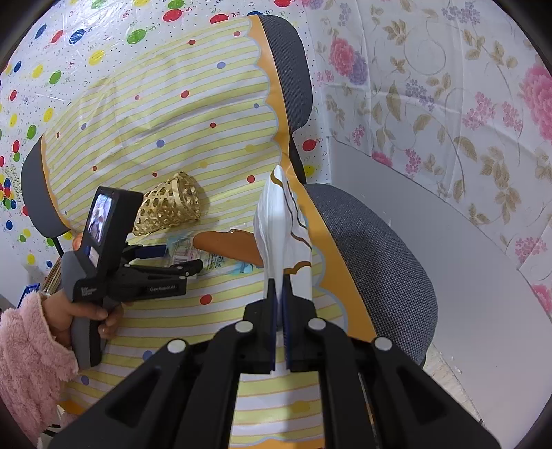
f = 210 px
(1) Work out how far the white plastic bag near column 281, row 228 is from the grey chair seat near column 372, row 262.
Solution: 12.5 cm.
(2) Work out how far the spot at pixel column 429, row 341 is from the spot at pixel column 188, row 222.
Solution: 38.0 cm.
(3) Work out how far the spot at pixel column 192, row 196 is from the spot at pixel column 165, row 151.
Solution: 9.8 cm.
(4) Work out how far the spot at pixel column 424, row 180 is from the spot at pixel column 304, row 402.
Solution: 44.3 cm.
(5) Checking: how far is the spot at pixel column 424, row 180 from my camera right now?
Solution: 35.7 cm.
(6) the white plastic bag near column 281, row 228 or the grey chair seat near column 372, row 262 nearer to camera
Solution: The white plastic bag.
(7) Give the depth of the spot at pixel column 429, row 341 relative to the camera.
Solution: 13.8 cm.
(8) What's the range from the camera to the spot at pixel column 313, row 181?
Solution: 73.6 cm.
